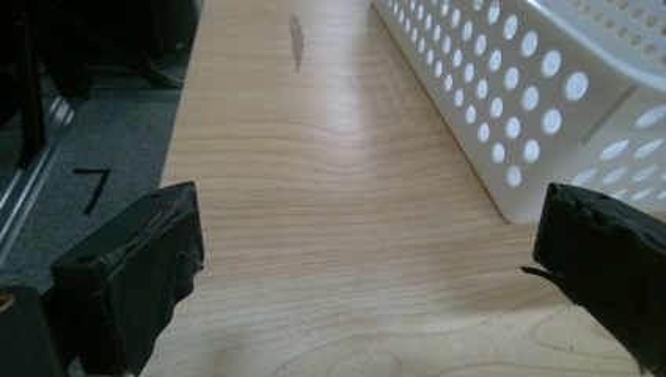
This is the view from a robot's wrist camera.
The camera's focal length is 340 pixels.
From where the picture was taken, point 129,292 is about 2.4 inches away.
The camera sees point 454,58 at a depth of 7.5 inches.
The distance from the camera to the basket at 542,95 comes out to 5.2 inches.
